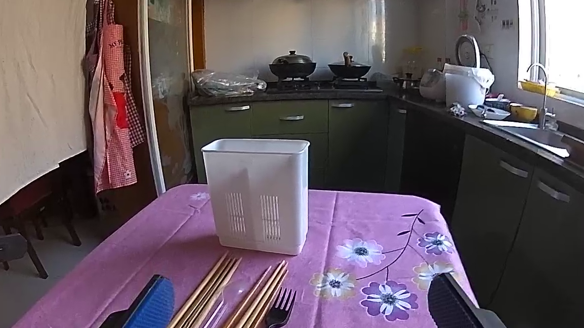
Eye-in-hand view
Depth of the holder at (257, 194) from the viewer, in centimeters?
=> approx. 42.0cm
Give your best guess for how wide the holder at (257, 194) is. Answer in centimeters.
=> approx. 14.3cm
